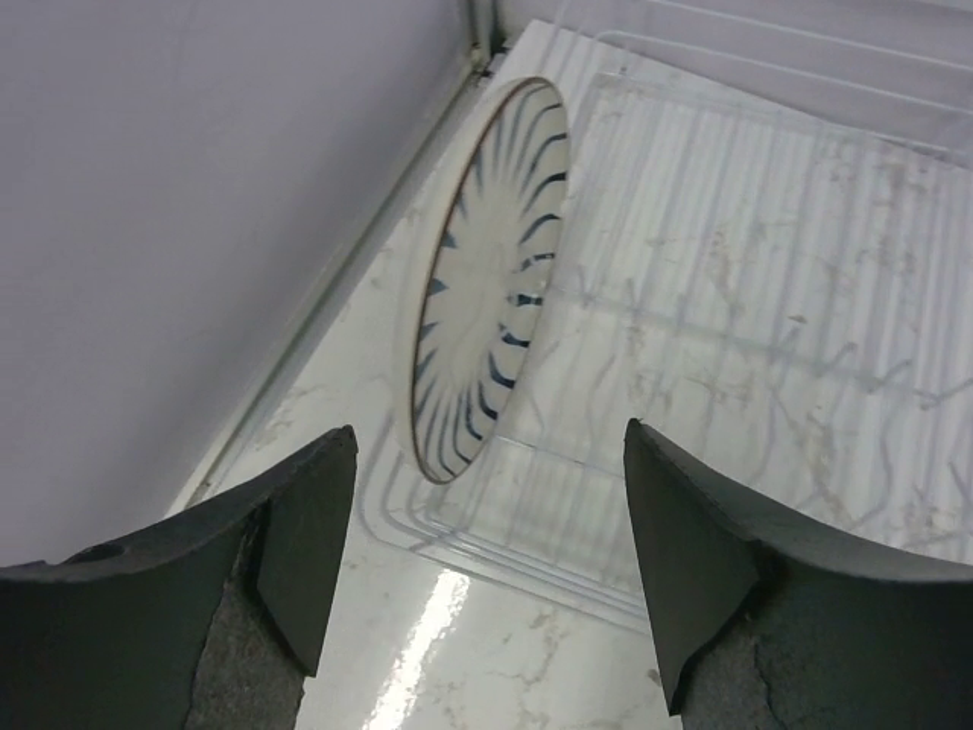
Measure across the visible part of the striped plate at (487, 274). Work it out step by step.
Real span ≈ 17.9 cm
Opposite edges: (423, 475), (532, 76)
Span in pixels = √((532 − 423)² + (475 − 76)²) = 414 px
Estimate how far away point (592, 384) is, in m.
0.40
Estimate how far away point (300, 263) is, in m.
0.45
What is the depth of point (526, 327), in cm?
39.7
